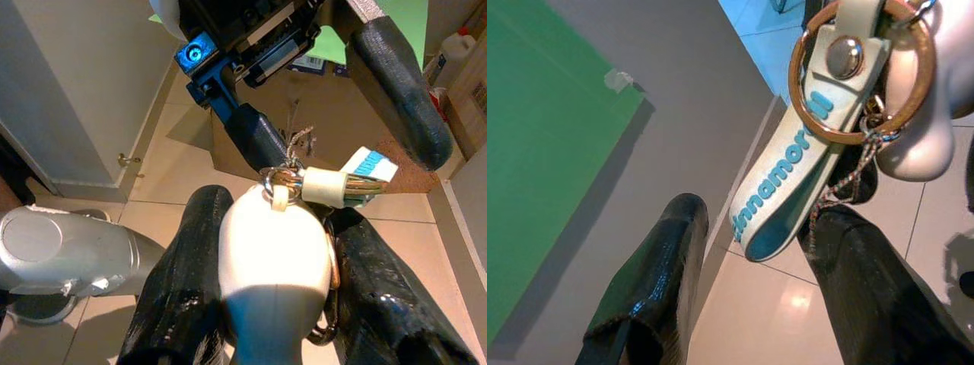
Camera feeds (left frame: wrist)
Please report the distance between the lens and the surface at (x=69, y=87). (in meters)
0.76 meters
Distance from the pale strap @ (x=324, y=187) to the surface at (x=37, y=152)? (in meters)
1.05 meters
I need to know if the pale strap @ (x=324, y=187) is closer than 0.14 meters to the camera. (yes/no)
yes
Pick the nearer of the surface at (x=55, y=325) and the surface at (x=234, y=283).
the surface at (x=234, y=283)
